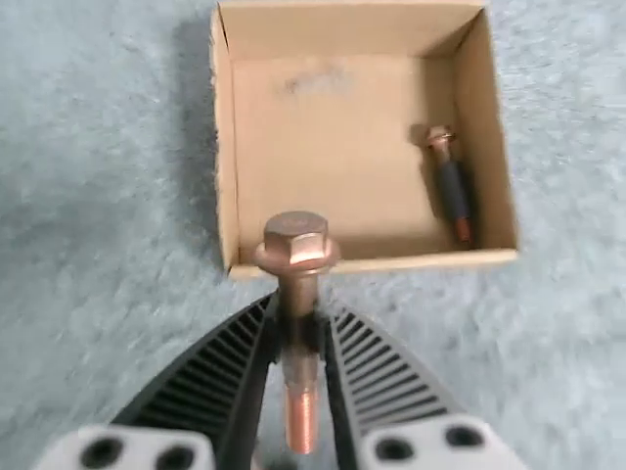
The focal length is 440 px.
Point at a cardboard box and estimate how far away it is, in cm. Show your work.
Pixel: (227, 146)
Opposite edges: (217, 139), (501, 128)
Span in pixels = sqrt((501 - 217)^2 + (139 - 128)^2) = 284 px
Actual span ≈ 16.0 cm
Distance from the camera = focal length * actual span / span in pixels = 440 * 16.0 / 284 = 24.8 cm
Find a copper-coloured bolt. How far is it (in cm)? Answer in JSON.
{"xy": [296, 246], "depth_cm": 10.9}
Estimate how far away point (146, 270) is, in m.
0.271
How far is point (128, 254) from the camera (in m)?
0.272
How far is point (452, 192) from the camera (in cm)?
26.8
